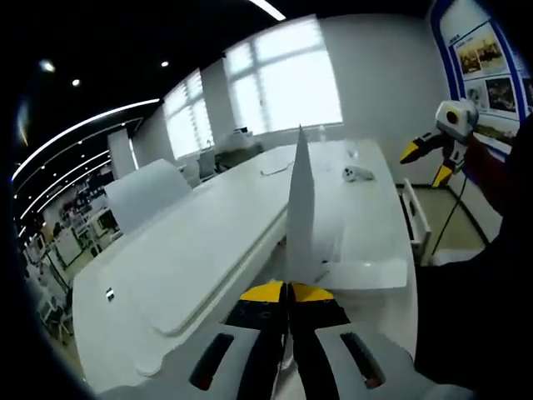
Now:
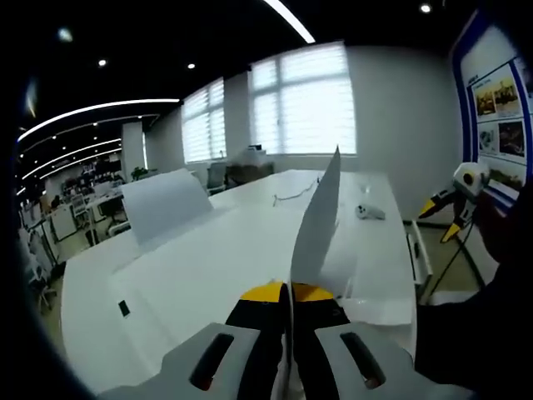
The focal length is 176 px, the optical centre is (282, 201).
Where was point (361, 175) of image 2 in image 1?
[348, 142]
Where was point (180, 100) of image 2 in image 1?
[160, 99]
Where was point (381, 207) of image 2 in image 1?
[369, 168]
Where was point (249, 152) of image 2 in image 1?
[235, 136]
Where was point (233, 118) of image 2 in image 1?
[215, 106]
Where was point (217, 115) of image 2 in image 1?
[199, 106]
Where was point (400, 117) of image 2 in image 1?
[384, 82]
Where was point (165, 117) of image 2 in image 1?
[148, 118]
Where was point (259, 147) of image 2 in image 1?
[245, 129]
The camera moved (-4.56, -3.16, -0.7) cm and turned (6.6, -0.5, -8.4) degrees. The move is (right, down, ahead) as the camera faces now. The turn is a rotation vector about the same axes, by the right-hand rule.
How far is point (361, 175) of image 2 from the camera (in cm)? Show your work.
Same point in image 1: (348, 142)
Lens distortion: too large to triangulate
Depth ≈ 158.1 cm
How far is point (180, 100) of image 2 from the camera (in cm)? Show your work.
Same point in image 1: (160, 99)
Lens distortion: too large to triangulate
Depth ≈ 340.4 cm
